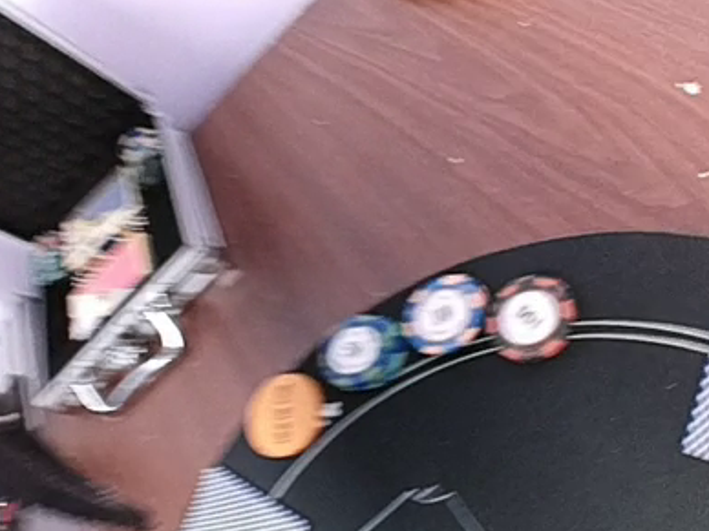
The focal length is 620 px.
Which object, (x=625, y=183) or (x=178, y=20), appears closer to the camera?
(x=625, y=183)

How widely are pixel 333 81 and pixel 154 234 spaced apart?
0.184m

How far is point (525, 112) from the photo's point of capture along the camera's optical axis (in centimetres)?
34.4

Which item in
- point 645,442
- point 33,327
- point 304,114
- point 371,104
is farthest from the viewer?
point 33,327

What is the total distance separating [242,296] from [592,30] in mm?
285

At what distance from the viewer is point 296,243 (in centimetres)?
40.6

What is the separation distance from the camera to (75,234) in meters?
0.549

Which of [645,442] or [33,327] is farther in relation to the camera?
[33,327]

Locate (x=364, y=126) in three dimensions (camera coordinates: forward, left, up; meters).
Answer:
(0.417, -0.007, 0.095)

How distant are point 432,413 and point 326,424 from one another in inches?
2.52

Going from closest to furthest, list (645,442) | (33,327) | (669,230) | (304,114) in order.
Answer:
(645,442), (669,230), (304,114), (33,327)

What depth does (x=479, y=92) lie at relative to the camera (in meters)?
0.370

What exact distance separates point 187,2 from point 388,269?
0.374 m

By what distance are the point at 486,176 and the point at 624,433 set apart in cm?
16.3

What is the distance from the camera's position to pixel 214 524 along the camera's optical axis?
0.341 meters

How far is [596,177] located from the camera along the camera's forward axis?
0.300 metres

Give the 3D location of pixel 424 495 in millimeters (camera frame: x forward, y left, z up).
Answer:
(278, -33, -108)

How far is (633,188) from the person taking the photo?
0.936 ft

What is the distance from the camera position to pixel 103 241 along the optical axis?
51.9cm

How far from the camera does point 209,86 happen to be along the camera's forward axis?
22.40 inches

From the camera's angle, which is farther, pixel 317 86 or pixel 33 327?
pixel 33 327

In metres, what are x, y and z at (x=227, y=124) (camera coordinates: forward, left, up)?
(0.522, 0.110, 0.122)

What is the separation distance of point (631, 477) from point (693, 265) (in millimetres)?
97
